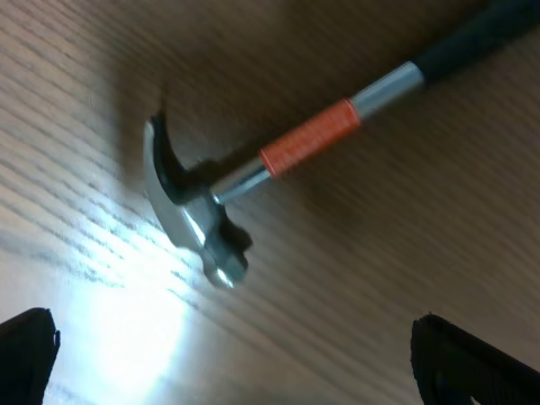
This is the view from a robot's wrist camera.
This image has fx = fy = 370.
To reach the hammer, the hand has to go left.
Seen from the camera, the hammer lies at a depth of 12.9 centimeters.
